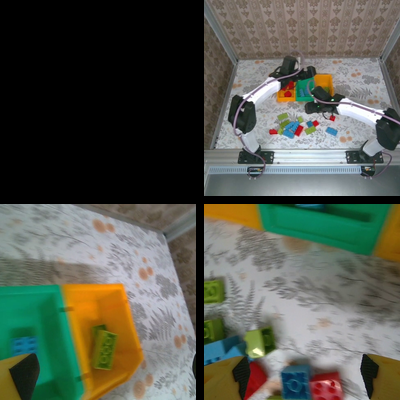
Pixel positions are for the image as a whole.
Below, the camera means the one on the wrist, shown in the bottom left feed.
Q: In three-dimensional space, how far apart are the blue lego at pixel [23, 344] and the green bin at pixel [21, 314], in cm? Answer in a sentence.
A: The Euclidean distance from the blue lego at pixel [23, 344] to the green bin at pixel [21, 314] measures 4.9 cm.
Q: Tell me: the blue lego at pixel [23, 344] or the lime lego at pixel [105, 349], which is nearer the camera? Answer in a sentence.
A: Of the blue lego at pixel [23, 344] and the lime lego at pixel [105, 349], the lower depth value goes to the blue lego.
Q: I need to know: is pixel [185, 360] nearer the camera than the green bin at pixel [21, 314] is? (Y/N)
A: N
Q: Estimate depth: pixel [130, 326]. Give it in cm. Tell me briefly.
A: The range from the camera to pixel [130, 326] is 27.7 cm.
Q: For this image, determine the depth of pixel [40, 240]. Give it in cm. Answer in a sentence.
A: Seen from the camera, pixel [40, 240] lies at a depth of 30.7 cm.
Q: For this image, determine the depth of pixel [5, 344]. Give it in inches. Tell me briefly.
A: Along the camera's viewing axis, pixel [5, 344] is 9.1 in out.
